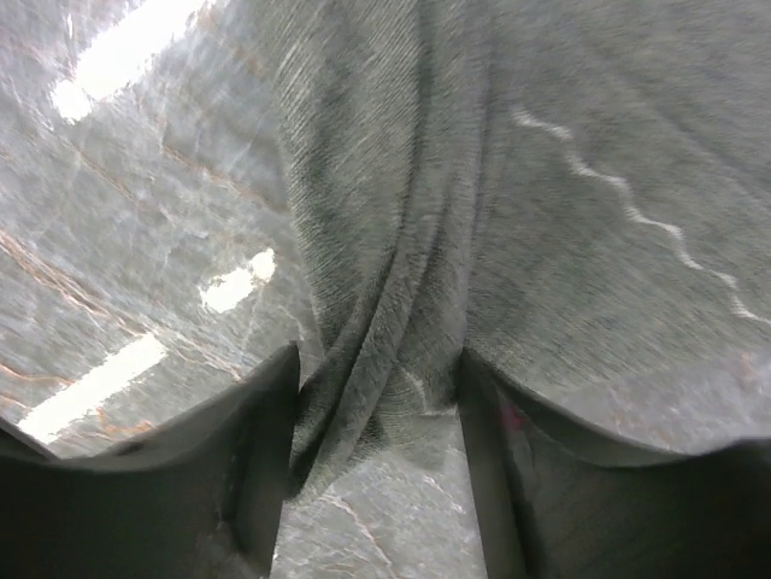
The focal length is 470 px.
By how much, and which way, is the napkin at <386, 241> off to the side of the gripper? 0.003m right
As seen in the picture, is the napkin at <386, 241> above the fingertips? yes
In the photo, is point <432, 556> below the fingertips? yes
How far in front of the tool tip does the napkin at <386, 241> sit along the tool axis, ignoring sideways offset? 0.019m
